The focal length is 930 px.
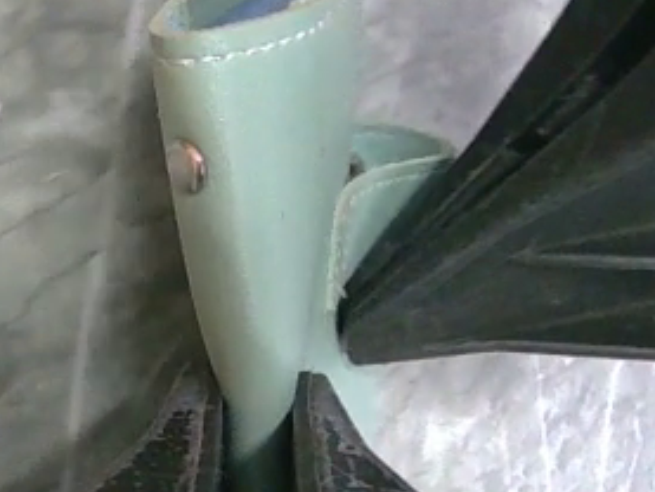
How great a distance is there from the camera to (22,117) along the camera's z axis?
0.480 ft

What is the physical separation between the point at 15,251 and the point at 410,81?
114mm

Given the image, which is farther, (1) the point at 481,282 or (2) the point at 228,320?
(1) the point at 481,282

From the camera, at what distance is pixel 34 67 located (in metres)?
0.148

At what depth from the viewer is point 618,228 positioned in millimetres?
159

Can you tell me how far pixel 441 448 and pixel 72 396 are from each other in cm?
11.6

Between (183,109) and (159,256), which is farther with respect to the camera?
(159,256)

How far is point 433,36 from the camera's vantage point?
0.769 feet

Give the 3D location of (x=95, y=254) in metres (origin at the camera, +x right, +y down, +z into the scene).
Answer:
(-0.040, 0.001, 0.157)

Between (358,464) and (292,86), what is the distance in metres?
0.045

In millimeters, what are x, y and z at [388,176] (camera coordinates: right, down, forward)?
(11, -13, 172)

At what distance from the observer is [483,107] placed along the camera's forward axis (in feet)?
0.829

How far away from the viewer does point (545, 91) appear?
158 mm

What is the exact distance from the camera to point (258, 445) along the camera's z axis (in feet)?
0.415

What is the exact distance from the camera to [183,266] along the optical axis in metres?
0.172

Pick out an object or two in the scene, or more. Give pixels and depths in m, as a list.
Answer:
- folded card holder (266,159): 0.111 m

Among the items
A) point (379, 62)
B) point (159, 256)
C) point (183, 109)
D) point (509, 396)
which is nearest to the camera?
point (183, 109)

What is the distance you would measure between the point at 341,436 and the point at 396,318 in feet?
0.187
